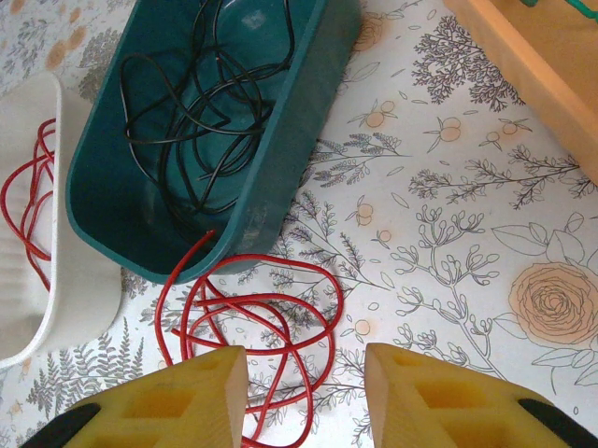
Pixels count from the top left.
For alignment with the teal tray at column 280, row 140, the direction of travel is left.
The gripper, to aim squarely at the teal tray at column 280, row 140, must move in the image up.
The approach-axis offset between the TCP and the teal tray at column 280, row 140 is 4.9 inches.
